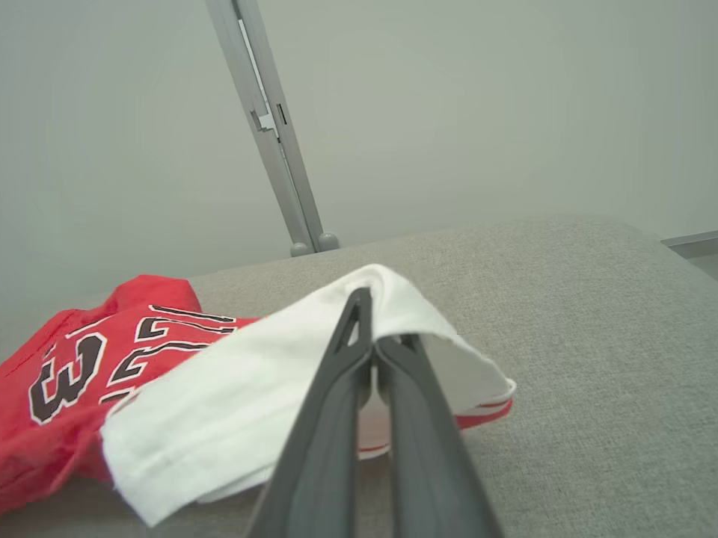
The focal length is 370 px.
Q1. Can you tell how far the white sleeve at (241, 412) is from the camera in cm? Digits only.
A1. 11.0

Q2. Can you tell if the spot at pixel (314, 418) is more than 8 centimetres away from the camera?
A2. No

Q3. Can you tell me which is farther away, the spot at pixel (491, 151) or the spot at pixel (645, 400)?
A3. spot at pixel (491, 151)

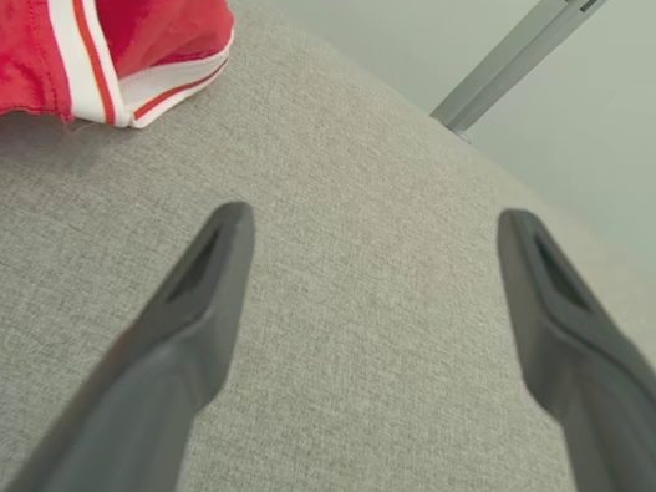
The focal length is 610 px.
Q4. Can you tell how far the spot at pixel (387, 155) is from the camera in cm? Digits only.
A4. 38.2

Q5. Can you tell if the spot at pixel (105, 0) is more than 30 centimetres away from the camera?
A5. No

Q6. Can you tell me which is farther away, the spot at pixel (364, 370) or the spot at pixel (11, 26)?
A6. spot at pixel (364, 370)

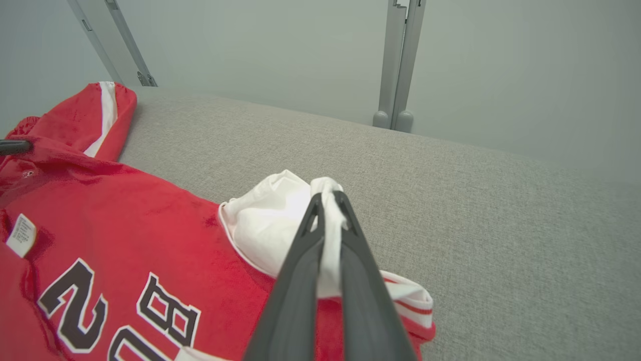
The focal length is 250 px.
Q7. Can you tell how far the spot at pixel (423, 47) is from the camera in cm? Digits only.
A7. 51.8

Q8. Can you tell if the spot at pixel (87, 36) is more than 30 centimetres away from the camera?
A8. Yes

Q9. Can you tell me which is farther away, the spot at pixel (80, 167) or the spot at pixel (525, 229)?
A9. spot at pixel (80, 167)

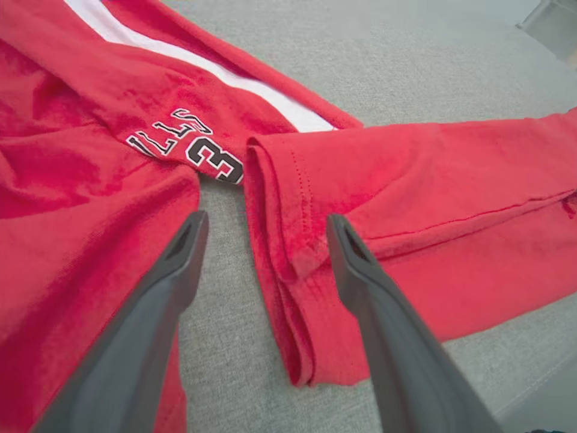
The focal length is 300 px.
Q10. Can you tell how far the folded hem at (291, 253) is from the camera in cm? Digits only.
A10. 13.9

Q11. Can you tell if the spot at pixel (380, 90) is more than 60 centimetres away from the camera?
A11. No

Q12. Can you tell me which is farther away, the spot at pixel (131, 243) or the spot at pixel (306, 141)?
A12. spot at pixel (306, 141)

